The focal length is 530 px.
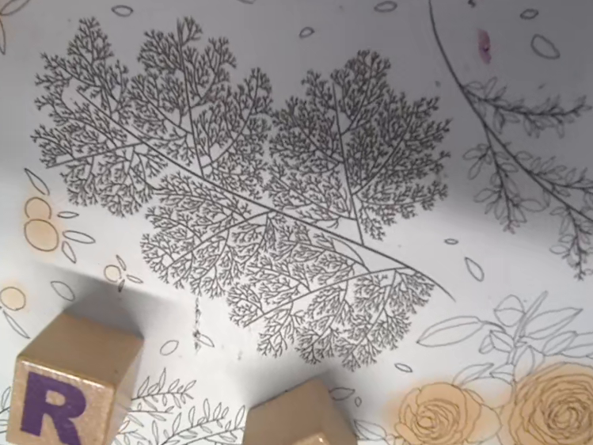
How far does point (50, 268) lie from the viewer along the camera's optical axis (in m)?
0.17

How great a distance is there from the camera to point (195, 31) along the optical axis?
15.0cm

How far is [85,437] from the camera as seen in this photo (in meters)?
0.15

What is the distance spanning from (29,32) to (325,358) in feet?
0.41

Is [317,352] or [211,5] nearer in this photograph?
[211,5]

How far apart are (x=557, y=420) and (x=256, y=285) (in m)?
0.11

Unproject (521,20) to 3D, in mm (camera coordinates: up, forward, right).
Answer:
(49, 150, 59)

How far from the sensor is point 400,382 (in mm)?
175

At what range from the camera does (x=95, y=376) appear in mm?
144

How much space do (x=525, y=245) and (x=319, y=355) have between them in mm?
70

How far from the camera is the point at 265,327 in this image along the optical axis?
0.17m

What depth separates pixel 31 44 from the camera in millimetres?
151

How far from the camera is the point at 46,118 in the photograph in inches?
6.12

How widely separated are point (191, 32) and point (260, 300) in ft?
0.25

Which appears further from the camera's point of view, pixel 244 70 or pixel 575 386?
pixel 575 386

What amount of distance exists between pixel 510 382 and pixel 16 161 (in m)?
0.17

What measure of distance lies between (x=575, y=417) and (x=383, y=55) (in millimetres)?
127

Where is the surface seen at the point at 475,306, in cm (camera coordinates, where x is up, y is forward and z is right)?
(-2.5, 16.9, 5.6)

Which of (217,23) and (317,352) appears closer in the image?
(217,23)

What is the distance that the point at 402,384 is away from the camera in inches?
6.90

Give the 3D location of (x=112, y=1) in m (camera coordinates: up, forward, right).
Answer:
(0.055, 0.148, -0.050)
